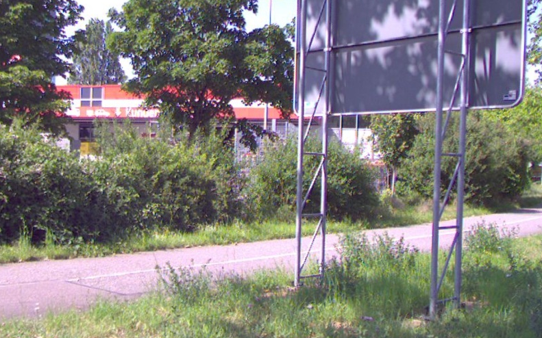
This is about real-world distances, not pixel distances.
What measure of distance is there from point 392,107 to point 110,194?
6.78m

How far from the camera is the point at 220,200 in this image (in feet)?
50.9

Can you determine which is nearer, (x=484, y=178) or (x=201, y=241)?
(x=201, y=241)

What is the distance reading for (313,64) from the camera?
840 centimetres

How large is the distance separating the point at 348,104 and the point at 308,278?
86.4 inches

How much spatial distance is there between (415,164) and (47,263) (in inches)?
872

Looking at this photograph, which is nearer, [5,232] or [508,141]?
[5,232]

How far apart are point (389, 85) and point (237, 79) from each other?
13459 mm

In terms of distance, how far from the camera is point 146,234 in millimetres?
13062

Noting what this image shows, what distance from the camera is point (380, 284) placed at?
8.03 metres

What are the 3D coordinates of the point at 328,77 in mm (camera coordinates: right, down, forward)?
(676, -1088, 8676)

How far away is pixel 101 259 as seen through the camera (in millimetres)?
10573

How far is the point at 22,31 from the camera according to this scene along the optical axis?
18351 mm

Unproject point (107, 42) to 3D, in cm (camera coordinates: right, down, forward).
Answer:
(-571, -428, 2335)

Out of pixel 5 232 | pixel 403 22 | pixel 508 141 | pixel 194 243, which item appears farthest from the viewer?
pixel 508 141

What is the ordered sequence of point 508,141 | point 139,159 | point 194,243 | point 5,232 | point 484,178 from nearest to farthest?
point 5,232 → point 194,243 → point 139,159 → point 484,178 → point 508,141

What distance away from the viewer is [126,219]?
517 inches

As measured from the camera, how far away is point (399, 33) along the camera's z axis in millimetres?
8192

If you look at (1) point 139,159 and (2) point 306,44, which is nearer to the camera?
(2) point 306,44

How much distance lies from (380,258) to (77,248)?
5.00m

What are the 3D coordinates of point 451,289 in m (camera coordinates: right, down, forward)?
(2.02, 1.33, 8.30)

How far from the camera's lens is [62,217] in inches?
462

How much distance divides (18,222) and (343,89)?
604 centimetres
